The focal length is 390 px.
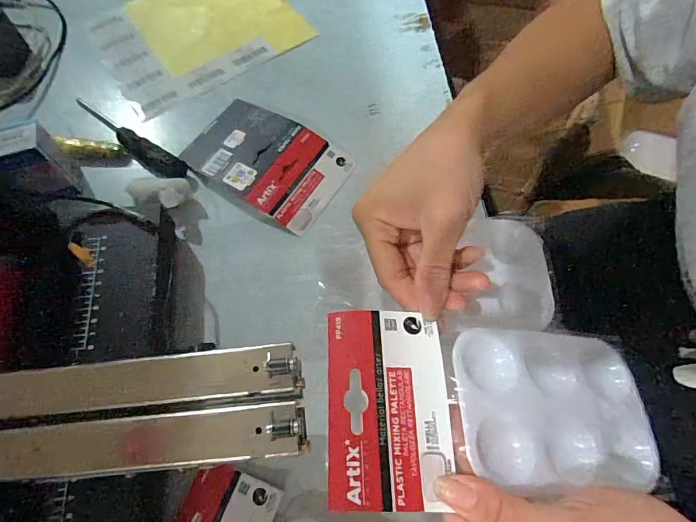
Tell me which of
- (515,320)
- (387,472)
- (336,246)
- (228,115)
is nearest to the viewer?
(387,472)

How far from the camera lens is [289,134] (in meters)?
0.392

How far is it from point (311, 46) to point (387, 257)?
34.5 centimetres

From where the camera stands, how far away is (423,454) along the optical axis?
8.01 inches

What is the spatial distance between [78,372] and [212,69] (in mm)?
368

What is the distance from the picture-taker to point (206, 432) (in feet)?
0.638

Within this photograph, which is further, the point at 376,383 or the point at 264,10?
the point at 264,10

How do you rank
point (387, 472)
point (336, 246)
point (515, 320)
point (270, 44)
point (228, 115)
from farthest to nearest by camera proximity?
point (270, 44)
point (228, 115)
point (336, 246)
point (515, 320)
point (387, 472)

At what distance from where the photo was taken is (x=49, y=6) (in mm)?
466

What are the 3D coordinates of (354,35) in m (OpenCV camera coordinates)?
(0.007, -0.272, 0.476)

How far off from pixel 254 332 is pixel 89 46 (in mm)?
423

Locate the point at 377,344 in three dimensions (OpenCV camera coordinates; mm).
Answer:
(16, 47, 224)

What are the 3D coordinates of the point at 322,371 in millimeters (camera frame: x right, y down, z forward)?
(-22, 89, 315)

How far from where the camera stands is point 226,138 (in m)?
0.391

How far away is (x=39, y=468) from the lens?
0.186 m

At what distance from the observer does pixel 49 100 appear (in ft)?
1.349

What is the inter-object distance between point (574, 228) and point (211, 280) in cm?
40.0

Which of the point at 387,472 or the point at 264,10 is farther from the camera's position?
the point at 264,10

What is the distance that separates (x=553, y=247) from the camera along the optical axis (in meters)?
0.459

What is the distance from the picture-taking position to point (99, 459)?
0.615 ft

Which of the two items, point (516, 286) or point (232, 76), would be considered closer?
point (516, 286)

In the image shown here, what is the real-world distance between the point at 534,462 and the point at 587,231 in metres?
0.328

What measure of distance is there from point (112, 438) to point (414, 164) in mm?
221
